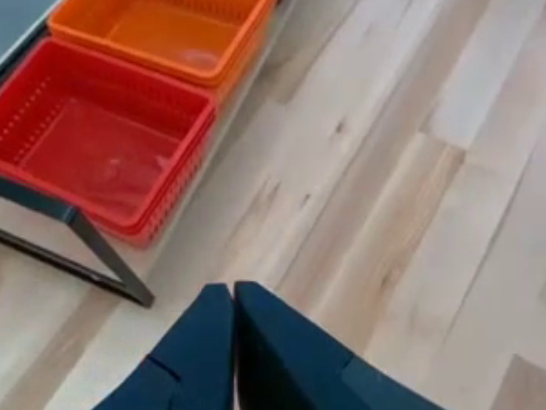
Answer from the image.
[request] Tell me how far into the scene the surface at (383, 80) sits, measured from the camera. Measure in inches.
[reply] around 22.1 inches
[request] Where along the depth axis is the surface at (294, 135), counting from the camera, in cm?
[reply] around 53.3 centimeters
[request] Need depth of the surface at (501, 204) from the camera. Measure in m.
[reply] around 0.499 meters
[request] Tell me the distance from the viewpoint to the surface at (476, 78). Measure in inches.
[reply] around 22.1 inches
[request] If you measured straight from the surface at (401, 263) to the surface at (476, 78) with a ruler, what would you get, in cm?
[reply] around 20.0 centimeters
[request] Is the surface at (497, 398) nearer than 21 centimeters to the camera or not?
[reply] no
